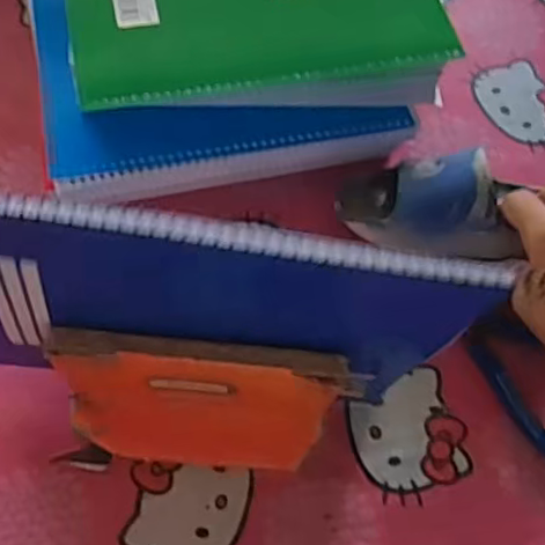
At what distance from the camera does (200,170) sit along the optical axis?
512 mm

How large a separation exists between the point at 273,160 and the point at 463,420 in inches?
8.59

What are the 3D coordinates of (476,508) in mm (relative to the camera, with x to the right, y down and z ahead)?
(125, 144, 466)

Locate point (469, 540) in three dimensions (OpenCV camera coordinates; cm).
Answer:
(11.8, 16.1, 46.0)

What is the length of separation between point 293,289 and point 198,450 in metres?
0.13

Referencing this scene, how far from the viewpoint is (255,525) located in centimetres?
45.3

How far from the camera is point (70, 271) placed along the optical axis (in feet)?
1.58

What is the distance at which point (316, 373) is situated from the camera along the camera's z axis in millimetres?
377

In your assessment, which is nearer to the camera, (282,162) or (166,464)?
(166,464)

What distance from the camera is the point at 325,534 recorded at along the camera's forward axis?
1.481 feet

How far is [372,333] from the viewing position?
507 mm

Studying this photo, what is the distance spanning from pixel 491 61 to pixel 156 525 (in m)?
0.45

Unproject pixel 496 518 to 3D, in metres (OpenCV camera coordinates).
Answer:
(0.137, 0.150, 0.465)

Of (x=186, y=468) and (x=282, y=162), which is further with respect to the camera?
(x=282, y=162)

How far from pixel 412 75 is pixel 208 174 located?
0.507 ft

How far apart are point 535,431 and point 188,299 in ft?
0.79

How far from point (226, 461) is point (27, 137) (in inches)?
11.10

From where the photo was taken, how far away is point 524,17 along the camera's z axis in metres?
0.64

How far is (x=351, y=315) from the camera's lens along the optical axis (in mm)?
514

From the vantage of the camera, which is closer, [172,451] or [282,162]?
[172,451]

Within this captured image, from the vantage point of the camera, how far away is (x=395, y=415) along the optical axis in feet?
1.60
